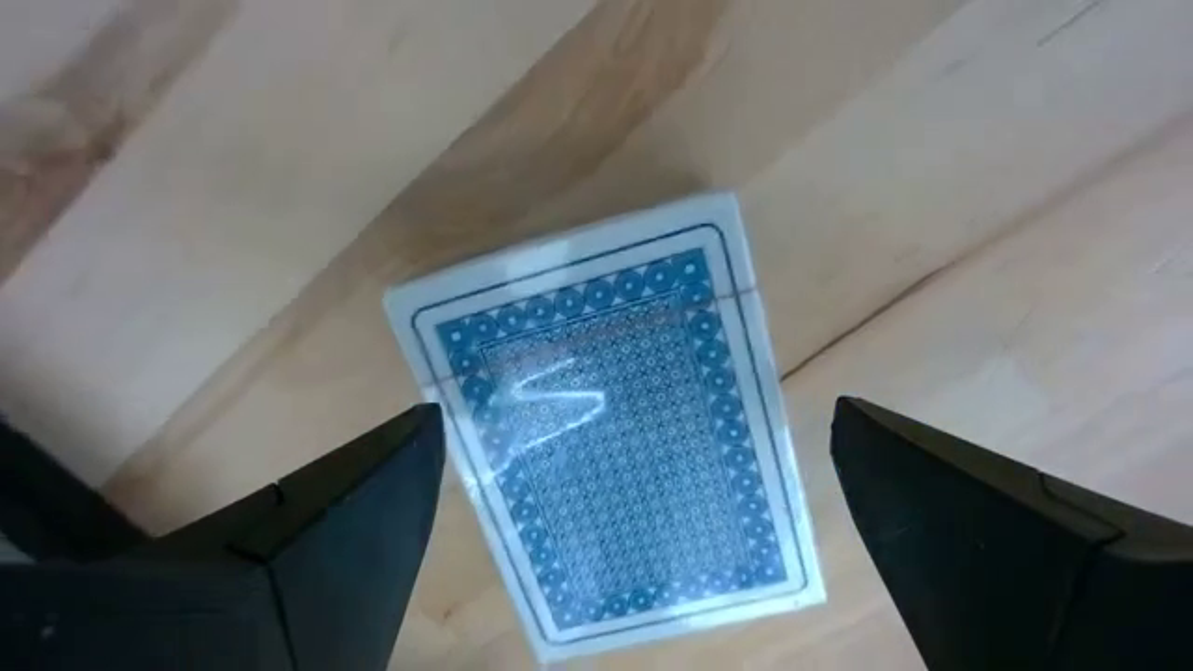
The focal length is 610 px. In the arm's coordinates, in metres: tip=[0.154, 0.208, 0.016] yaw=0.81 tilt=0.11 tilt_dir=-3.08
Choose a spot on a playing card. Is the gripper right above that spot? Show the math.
Playing card: at (606, 442)
Where the gripper would land: (652, 410)
Error right in the image ≈ -0.009 m
Error up in the image ≈ -0.008 m
Image right, in the arm's axes = (cos(yaw), sin(yaw)) = (cos(0.81), sin(0.81)) = (0.689, 0.724)
Image up, in the arm's axes = (-sin(yaw), cos(yaw)) = (-0.724, 0.689)
Move = error right × image right + error up × image up = -0.009 × (0.689, 0.724) + (-0.008) × (-0.724, 0.689) = (0.000, -0.012) m
Target = tip + move = (0.154, 0.208) + (0.000, -0.012) = (0.154, 0.196) m
Distance to move = √(0.000² + (-0.012)²) = 0.012 m
Lined up (within 0.02 m)? 0.012 < 0.02, so yes
